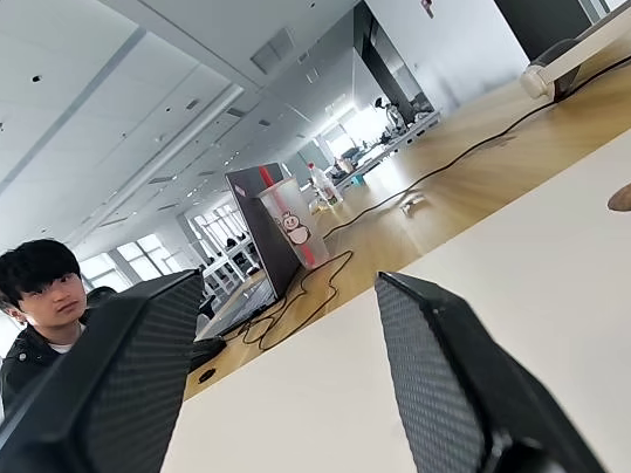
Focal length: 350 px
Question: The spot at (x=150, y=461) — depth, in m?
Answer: approximately 0.066 m

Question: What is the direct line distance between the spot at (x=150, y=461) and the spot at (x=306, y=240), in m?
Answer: approximately 0.615 m

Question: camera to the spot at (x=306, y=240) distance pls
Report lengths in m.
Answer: approximately 0.680 m

